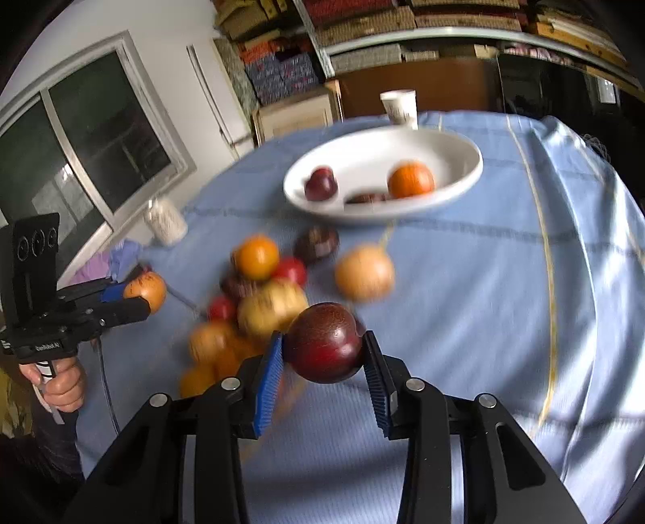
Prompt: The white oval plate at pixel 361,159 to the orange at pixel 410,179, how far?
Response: ~17.8 cm.

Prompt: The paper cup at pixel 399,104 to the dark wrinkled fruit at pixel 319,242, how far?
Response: ~36.6 cm.

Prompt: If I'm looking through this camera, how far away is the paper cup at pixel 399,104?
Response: ~37.8 cm.

